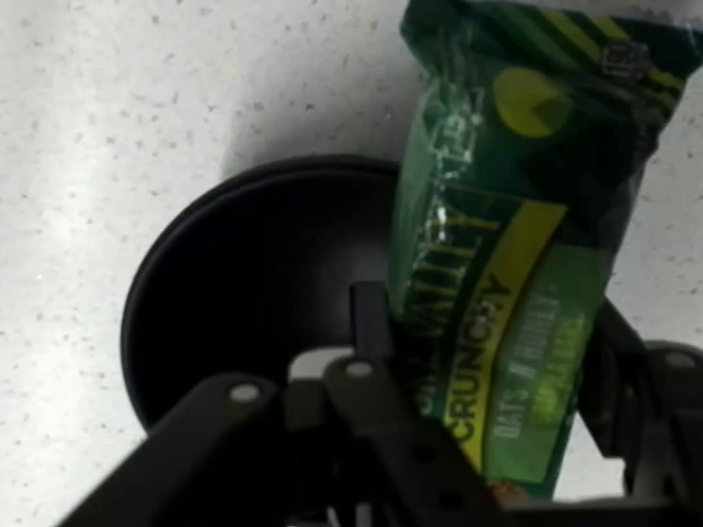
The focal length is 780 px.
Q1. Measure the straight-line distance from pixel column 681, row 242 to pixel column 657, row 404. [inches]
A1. 6.8 inches.

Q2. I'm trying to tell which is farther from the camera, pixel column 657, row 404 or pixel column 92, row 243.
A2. Pixel column 92, row 243.

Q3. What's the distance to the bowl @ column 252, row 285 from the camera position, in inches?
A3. 9.1 inches.

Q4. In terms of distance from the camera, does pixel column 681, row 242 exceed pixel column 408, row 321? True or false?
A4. True.

